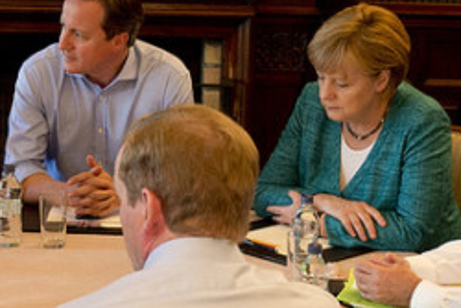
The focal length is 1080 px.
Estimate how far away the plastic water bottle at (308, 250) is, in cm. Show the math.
Endpoints: (308, 202), (308, 284)
Real size ≈ 17.7 cm
Size in pixels = 284 - 202 = 82 px
Distance = focal length * real size / size in pixels = 1080 * 17.7 / 82 = 233.1 cm
